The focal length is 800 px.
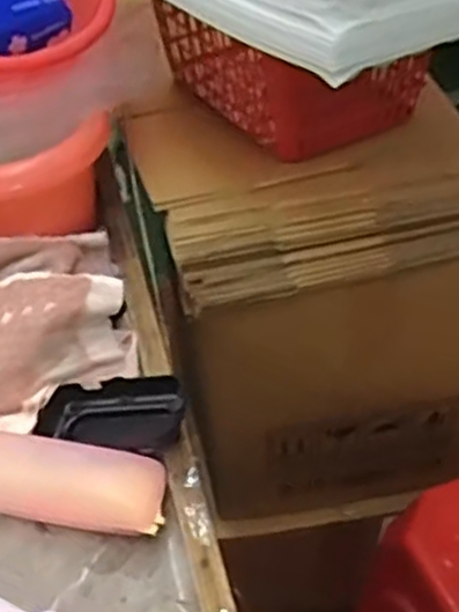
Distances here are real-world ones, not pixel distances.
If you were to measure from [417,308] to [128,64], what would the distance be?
323 millimetres

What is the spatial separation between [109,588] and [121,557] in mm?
24

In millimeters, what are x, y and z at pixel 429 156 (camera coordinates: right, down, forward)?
(167, -123, 686)

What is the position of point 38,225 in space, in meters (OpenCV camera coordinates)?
(-0.158, -0.066, 0.670)

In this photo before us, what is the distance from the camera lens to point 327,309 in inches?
26.65

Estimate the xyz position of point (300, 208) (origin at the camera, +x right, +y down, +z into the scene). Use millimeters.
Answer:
(56, -76, 652)

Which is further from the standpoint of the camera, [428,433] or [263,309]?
[428,433]

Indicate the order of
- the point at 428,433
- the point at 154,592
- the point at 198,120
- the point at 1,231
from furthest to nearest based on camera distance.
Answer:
1. the point at 428,433
2. the point at 198,120
3. the point at 1,231
4. the point at 154,592

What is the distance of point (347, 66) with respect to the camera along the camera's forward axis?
19.08 inches

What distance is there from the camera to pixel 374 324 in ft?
2.281

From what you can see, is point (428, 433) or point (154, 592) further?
point (428, 433)

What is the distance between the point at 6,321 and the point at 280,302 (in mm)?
222

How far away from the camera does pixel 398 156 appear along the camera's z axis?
2.212 feet

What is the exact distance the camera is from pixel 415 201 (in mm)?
652

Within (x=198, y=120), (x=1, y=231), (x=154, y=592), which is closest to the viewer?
(x=154, y=592)

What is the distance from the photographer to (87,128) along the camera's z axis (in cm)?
66.1

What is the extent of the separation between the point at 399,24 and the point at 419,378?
372 millimetres

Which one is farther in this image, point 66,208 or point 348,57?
point 66,208

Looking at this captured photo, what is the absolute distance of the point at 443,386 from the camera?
30.74 inches

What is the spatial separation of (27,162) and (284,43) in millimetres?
239

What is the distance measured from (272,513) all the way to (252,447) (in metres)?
0.110

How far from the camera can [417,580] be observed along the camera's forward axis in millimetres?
683

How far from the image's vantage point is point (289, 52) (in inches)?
20.08
